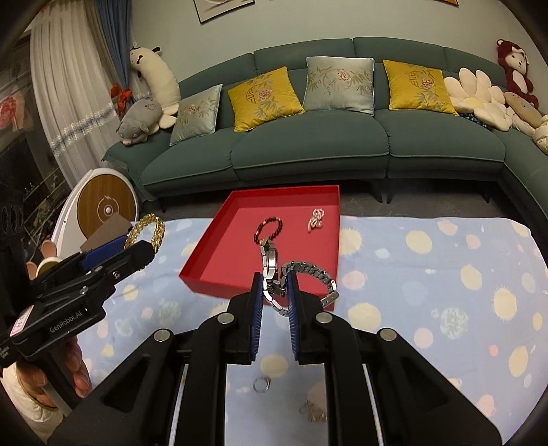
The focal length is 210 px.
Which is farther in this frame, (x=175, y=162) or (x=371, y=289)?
(x=175, y=162)

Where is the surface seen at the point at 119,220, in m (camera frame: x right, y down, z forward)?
(-0.539, -0.008, 0.591)

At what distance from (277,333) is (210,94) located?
1460mm

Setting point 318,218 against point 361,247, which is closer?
point 361,247

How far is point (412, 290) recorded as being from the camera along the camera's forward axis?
242 mm

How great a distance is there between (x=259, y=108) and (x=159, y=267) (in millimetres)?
1022

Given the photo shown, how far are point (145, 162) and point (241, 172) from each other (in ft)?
2.542

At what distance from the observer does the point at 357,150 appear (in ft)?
2.491

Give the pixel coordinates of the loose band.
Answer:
(308, 269)

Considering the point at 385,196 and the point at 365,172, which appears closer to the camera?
the point at 365,172

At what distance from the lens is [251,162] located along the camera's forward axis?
35.78 inches

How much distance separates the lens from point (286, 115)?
1.075 m

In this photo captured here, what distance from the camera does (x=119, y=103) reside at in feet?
3.907

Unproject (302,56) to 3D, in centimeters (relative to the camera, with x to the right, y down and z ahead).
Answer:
(18.9, -109.8, 106.5)

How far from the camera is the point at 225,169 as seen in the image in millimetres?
966

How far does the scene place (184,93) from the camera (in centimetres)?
142.5

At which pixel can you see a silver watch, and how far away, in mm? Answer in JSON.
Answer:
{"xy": [270, 260], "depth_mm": 133}

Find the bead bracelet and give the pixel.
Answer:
(269,227)

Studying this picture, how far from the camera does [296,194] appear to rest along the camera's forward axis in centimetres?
43.3

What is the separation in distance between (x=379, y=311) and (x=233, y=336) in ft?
0.788

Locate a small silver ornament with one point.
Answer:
(311, 412)
